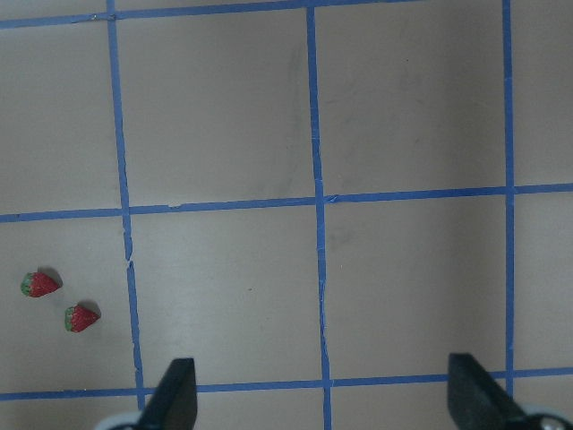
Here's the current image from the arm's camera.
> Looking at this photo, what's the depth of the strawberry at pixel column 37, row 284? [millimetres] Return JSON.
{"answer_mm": 508}
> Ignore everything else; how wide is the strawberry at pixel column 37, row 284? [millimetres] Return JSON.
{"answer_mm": 29}
